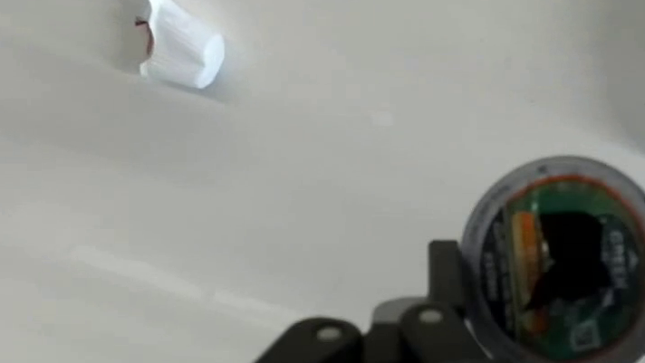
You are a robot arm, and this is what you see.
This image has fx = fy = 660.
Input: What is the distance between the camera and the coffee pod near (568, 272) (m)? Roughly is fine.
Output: approximately 0.14 m
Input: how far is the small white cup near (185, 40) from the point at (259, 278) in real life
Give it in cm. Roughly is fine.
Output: approximately 15 cm
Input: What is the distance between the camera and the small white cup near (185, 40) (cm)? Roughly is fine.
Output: approximately 31 cm
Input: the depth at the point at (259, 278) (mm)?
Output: approximately 394 mm
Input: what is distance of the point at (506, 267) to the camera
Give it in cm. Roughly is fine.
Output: approximately 15 cm
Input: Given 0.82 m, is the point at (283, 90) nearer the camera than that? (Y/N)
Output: Y
